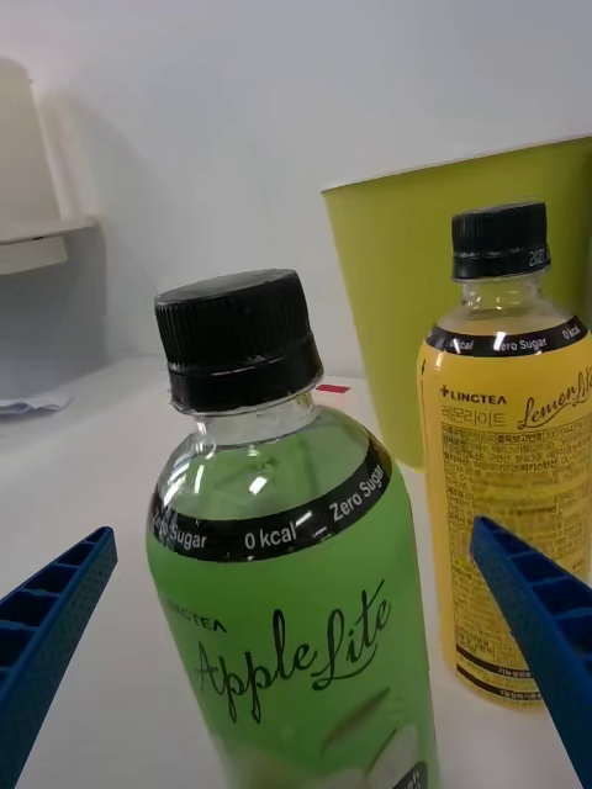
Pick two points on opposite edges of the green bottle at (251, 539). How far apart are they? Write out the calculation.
True span ≈ 5.8 cm
Endpoints: (147, 550), (412, 523)
Span in pixels = sqrt((412 - 147)^2 + (550 - 523)^2) = 266 px
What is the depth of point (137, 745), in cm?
22.7
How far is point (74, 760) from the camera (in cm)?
22.6
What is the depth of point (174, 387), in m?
0.098
